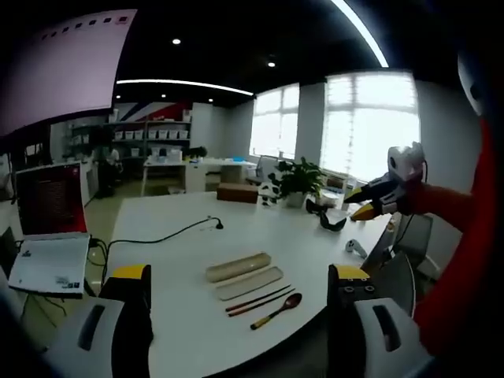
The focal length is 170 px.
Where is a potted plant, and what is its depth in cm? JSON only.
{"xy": [300, 180], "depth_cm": 115.2}
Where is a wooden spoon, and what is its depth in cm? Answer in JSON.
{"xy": [293, 299], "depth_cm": 39.5}
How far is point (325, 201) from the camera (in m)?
1.203
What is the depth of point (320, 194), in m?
1.266
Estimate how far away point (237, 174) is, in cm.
370.9
